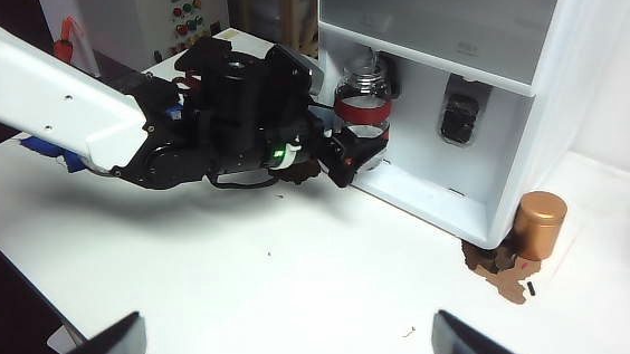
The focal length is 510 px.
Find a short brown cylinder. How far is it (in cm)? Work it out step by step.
Pixel: (542, 209)
Opposite edges: (525, 257), (548, 193)
Span in the image = √((548 - 525)² + (257 - 193)²) = 68 px
Actual span ≈ 7.6 cm
Distance = focal length · actual span / span in the image = 510 · 7.6 / 68 = 57.0 cm
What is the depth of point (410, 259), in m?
0.58
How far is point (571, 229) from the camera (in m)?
0.60
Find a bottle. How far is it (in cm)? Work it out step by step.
Pixel: (363, 94)
Opposite edges: (361, 138), (365, 55)
Span in the image = √((365 - 361)² + (138 - 55)²) = 83 px
Actual span ≈ 8.9 cm
Distance = focal length · actual span / span in the image = 510 · 8.9 / 83 = 54.7 cm
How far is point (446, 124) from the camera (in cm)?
51.9
